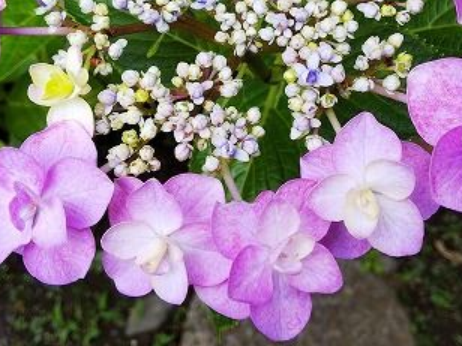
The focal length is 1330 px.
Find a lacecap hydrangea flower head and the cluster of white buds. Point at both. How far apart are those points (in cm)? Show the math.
Lacecap hydrangea flower head: pixel (246, 47), depth ≈ 34.2 cm
Cluster of white buds: pixel (177, 114), depth ≈ 33.2 cm
Difference in the image plane ≈ 2.4 cm
Depth difference = 34.2 - 33.2 = 1.0 cm
Straight-line distance = √(difference in the image plane² + depth difference²) = √(2.4² + 1.0²) = 2.6 cm
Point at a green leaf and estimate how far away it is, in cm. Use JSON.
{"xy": [8, 54], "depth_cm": 44.2}
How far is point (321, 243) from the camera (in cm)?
32.8
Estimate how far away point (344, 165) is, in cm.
31.3
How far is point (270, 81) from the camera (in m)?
0.390
